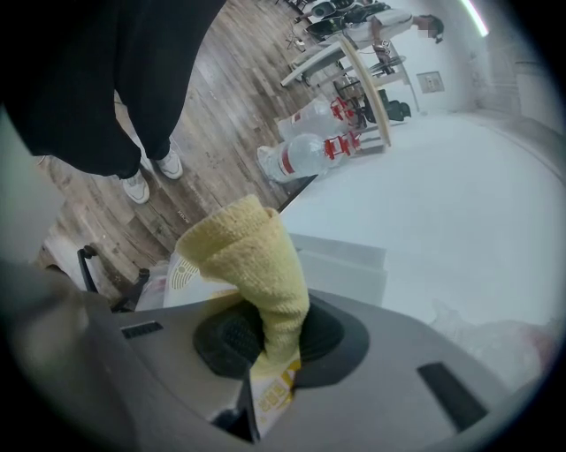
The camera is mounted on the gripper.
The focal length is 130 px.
1. Report the depth value at the spot at pixel (x=253, y=282). Measure in centimetres. Digits only.
6.5
2. Report the depth value at the spot at pixel (x=312, y=327). Measure in centimetres. Digits only.
7.3
3. distance camera the spot at pixel (x=277, y=333)
Measure in centimetres. Digits only.
7.3
4. what is distance of the spot at pixel (x=226, y=251) to the camera
Measure in centimetres. Digits only.
6.1
5. Give me the depth of the spot at pixel (x=259, y=292). Measure in centimetres. Digits only.
6.6
